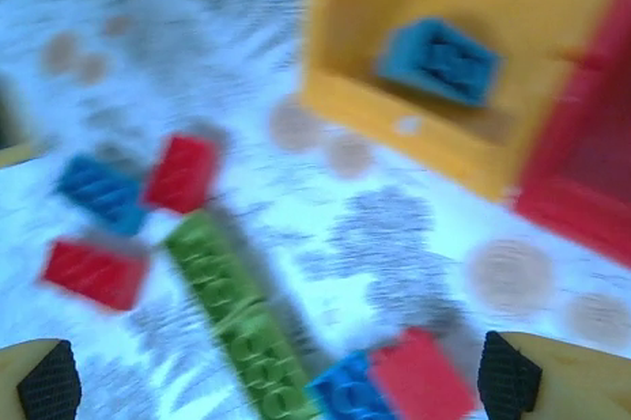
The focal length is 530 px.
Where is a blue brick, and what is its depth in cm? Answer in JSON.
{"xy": [439, 59], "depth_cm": 27.5}
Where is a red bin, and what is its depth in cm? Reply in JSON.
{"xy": [623, 161], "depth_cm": 25.3}
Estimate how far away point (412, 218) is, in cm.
28.6
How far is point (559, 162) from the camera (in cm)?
21.8
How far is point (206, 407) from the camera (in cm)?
29.8
